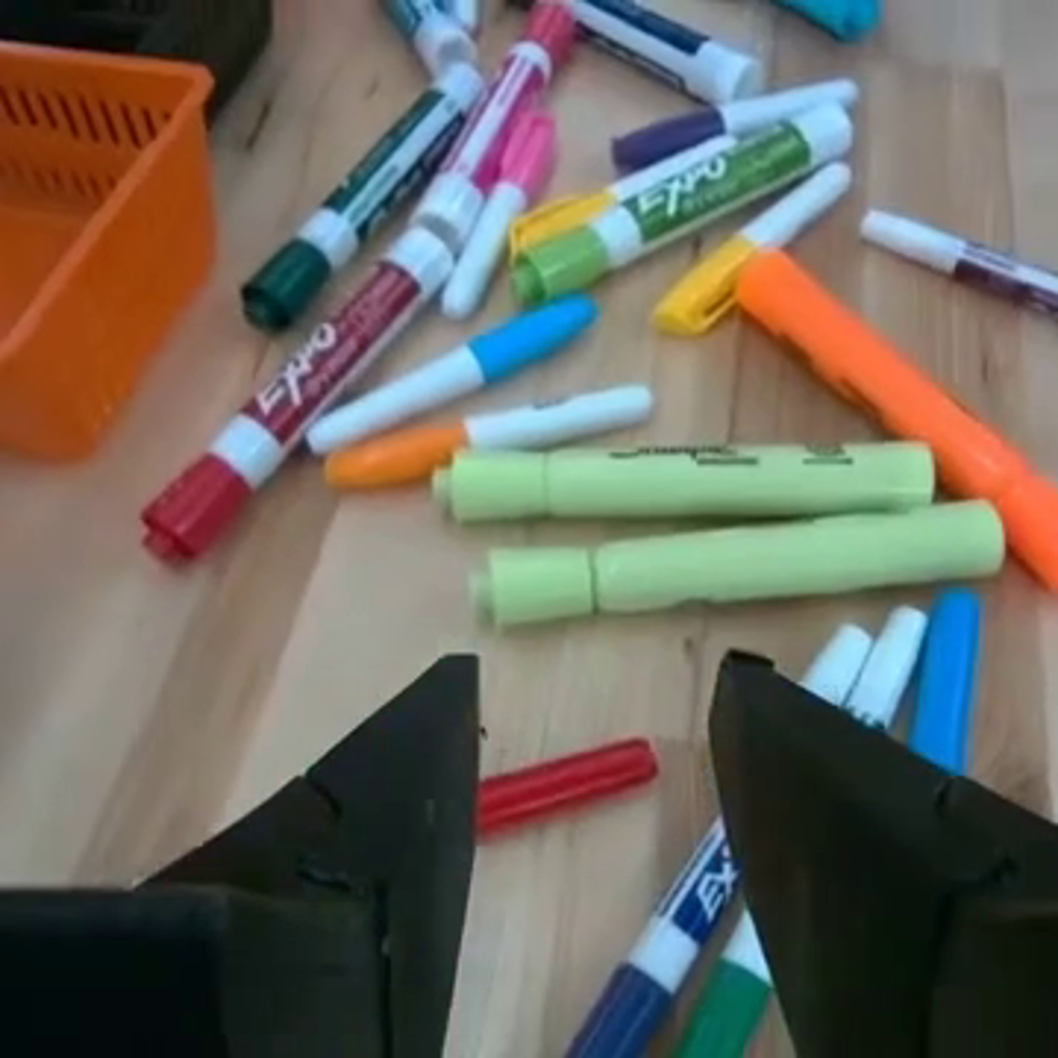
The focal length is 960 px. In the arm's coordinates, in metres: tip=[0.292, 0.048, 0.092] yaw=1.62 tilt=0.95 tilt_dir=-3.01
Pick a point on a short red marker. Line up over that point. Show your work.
Short red marker: pixel (562, 786)
Spot straight below the gripper: (624, 913)
Error right in the image ≈ -0.012 m
Error up in the image ≈ 0.025 m
Image right, in the arm's axes = (cos(yaw), sin(yaw)) = (cos(1.62), sin(1.62)) = (-0.049, 0.999)
Image up, in the arm's axes = (-sin(yaw), cos(yaw)) = (-0.999, -0.049)
Move = error right · image right + error up · image up = -0.012 · (-0.049, 0.999) + 0.025 · (-0.999, -0.049) = (-0.024, -0.013) m
New position = tip + move = (0.292, 0.048) + (-0.024, -0.013) = (0.268, 0.035) m
Length of the move = √((-0.024)² + (-0.013)²) = 0.027 m
Lined up before moving (within 0.02 m)? 0.027 ≥ 0.02, so no
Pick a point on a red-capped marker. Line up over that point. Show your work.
Red-capped marker: pixel (339, 318)
Spot straight below the gripper: (624, 913)
Error right in the image ≈ -0.069 m
Error up in the image ≈ 0.154 m
Image right, in the arm's axes = (cos(yaw), sin(yaw)) = (cos(1.62), sin(1.62)) = (-0.049, 0.999)
Image up, in the arm's axes = (-sin(yaw), cos(yaw)) = (-0.999, -0.049)
Move = error right · image right + error up · image up = -0.069 · (-0.049, 0.999) + 0.154 · (-0.999, -0.049) = (-0.150, -0.076) m
New position = tip + move = (0.292, 0.048) + (-0.150, -0.076) = (0.142, -0.028) m
Length of the move = √((-0.150)² + (-0.076)²) = 0.168 m
Lined up before moving (within 0.02 m)? 0.168 ≥ 0.02, so no
